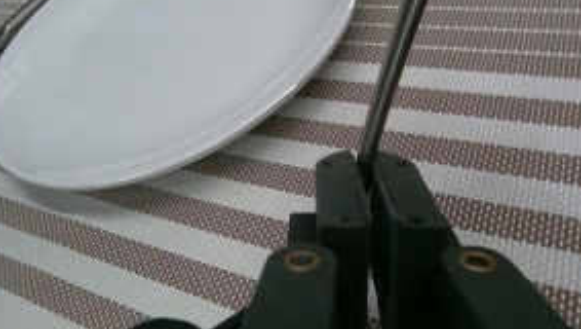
Prompt: Compared with the point at (571,309), is the white plate seen at (165,50) closer to the camera? Answer yes or no.
Response: No.

Prompt: Please report the distance between the lens and the point at (317,79). Use millimeters.
Response: Approximately 194 mm.

Prompt: I'd like the distance from the camera to the point at (152,105). Use millimeters.
Response: Approximately 213 mm.

Prompt: Give me the depth of the point at (87,208). Use millimeters.
Response: Approximately 194 mm.

Prompt: Which sits further from the lens, the point at (72,268) or the point at (438,307)?
Response: The point at (72,268).

Prompt: How far away from the viewer does the point at (354,87) sit? Use millimeters.
Response: Approximately 184 mm.

Prompt: Distance between the point at (317,79) and the white plate seen at (165,50) please
Use millimeters.
Response: Approximately 89 mm.

Prompt: What is the distance between the point at (152,105) and the point at (438,307), measured point to point? Use millimeters.
Response: Approximately 173 mm.

